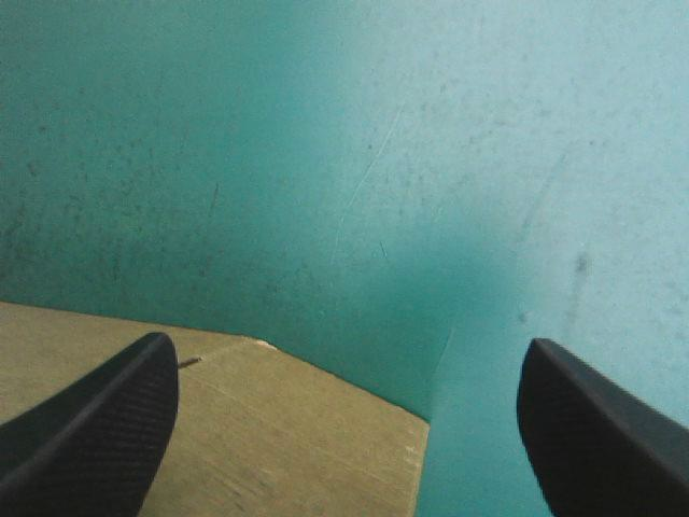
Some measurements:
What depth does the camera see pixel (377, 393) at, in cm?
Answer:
27.9cm
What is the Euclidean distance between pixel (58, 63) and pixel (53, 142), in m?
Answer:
0.047m
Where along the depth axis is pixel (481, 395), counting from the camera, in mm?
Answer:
269mm
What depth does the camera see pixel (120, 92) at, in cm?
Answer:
30.8cm
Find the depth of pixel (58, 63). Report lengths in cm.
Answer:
31.6cm
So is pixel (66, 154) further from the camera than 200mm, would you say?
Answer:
yes
